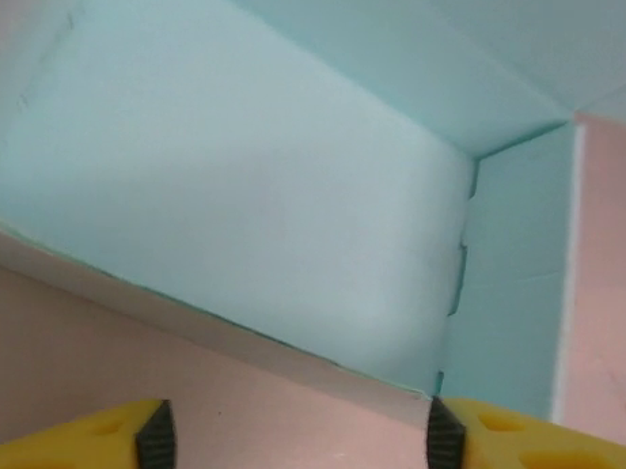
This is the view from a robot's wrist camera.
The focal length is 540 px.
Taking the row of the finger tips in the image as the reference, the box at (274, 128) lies above it.
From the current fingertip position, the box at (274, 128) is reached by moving 7 mm to the left, 29 mm up and 86 mm forward.
